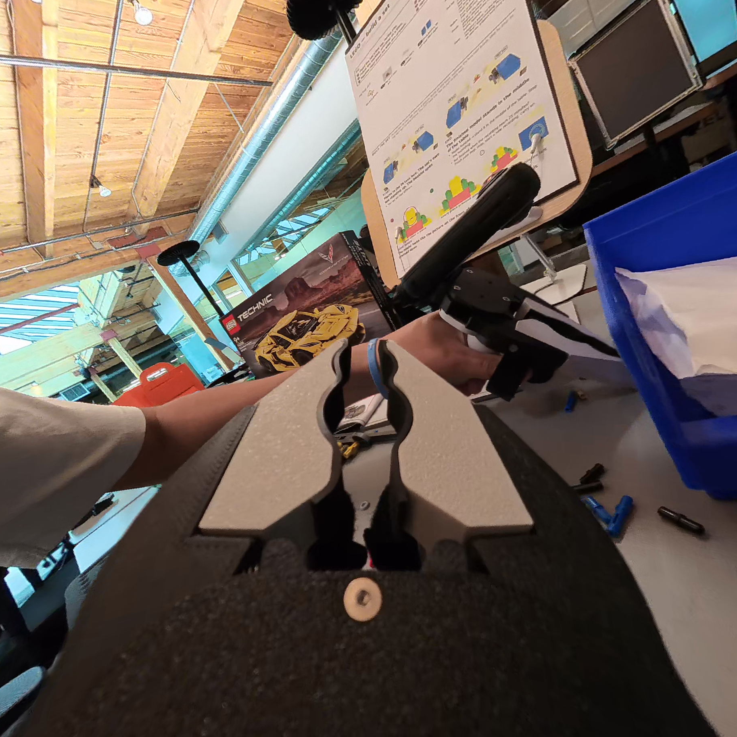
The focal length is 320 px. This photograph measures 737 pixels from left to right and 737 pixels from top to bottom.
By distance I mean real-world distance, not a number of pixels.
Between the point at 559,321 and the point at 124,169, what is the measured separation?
554.5cm

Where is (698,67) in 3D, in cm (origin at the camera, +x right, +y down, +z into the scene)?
(95.9, -87.1, 96.2)

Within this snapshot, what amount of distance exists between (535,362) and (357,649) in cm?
23.5

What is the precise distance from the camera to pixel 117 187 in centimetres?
435.2

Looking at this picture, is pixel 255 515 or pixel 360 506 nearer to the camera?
pixel 255 515

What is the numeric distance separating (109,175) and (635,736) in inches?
223.56

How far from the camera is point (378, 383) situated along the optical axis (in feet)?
0.789

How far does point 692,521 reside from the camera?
0.468ft

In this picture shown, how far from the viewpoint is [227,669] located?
0.042 meters

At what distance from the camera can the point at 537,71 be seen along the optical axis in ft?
1.315

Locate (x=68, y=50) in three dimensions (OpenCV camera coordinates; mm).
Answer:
(-2318, -2453, 2585)

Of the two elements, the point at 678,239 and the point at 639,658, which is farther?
the point at 678,239

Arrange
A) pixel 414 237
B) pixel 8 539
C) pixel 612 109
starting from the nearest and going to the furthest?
1. pixel 8 539
2. pixel 414 237
3. pixel 612 109

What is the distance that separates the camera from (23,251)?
13.760ft

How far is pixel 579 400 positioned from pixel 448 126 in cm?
44.6

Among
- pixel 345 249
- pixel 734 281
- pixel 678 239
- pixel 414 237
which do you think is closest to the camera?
pixel 734 281

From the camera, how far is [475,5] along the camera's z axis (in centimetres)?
44.6

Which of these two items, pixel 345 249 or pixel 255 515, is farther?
pixel 345 249

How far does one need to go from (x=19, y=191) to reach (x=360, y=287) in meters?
5.045

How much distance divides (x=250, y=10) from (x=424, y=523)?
185.03 inches

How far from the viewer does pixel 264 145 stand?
366.3 cm

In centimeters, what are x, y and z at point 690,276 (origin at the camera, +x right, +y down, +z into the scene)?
(26.0, -7.3, 26.2)

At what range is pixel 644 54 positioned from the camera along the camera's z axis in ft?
3.324
